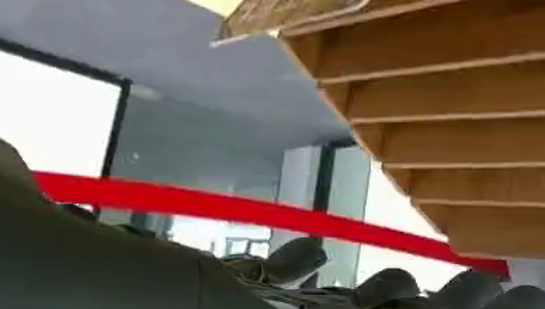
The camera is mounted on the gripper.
Checking: how far is the surface at (538,158) from my camera right now? 201 millimeters
Find which of the surface at (523,221) and the surface at (534,136) lies farther from the camera. the surface at (523,221)
How much distance lies between the surface at (534,136) and the surface at (475,110), point to point? 27 millimeters
